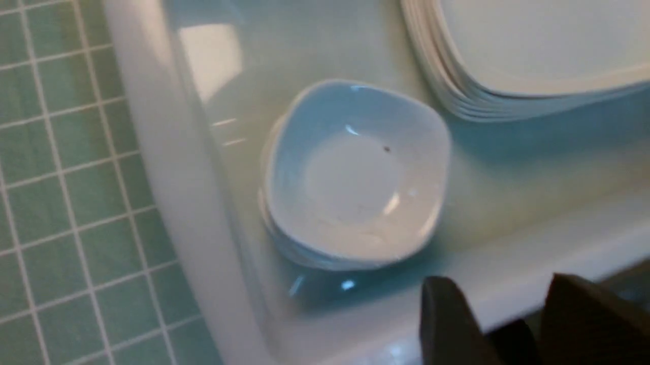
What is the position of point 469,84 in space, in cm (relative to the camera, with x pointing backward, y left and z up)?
(-36.5, -10.6, 8.4)

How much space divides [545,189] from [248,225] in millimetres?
268

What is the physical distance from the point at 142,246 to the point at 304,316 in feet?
0.436

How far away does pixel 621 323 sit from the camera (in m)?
0.087

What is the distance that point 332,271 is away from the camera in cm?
36.4

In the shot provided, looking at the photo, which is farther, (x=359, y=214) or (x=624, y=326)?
(x=359, y=214)

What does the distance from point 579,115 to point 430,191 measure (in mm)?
226

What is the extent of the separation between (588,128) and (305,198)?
11.85 inches

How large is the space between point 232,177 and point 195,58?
0.342 feet

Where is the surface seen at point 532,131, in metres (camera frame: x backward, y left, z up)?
(-0.428, -0.183, 0.055)

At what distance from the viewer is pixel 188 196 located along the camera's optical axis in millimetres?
220

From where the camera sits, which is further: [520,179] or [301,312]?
[520,179]

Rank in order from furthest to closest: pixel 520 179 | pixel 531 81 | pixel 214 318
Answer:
1. pixel 520 179
2. pixel 531 81
3. pixel 214 318

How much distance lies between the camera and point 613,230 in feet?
0.979

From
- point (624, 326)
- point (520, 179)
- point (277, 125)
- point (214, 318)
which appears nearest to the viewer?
point (624, 326)

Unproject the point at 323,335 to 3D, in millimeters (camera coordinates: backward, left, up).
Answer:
(-261, 6, -82)

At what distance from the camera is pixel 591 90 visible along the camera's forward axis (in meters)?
0.360

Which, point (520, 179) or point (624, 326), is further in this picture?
point (520, 179)

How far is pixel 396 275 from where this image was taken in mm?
377

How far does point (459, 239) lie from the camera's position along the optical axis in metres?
0.397

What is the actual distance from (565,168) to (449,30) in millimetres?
180

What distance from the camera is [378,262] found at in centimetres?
29.7

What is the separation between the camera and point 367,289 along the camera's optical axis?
1.186 ft
